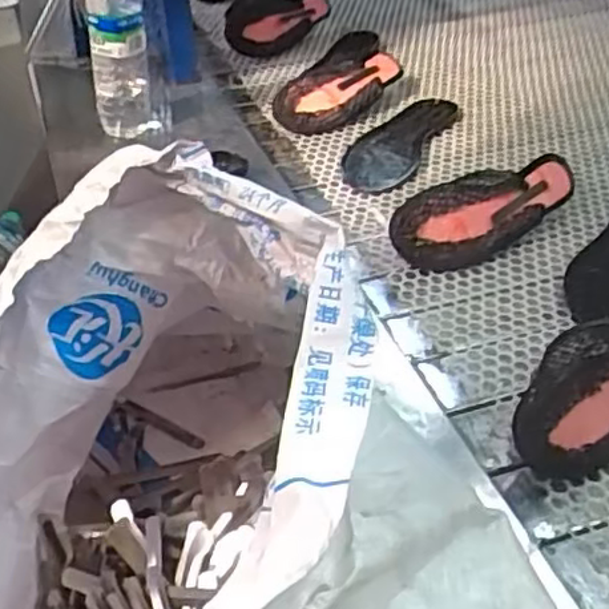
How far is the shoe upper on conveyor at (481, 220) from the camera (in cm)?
80.9
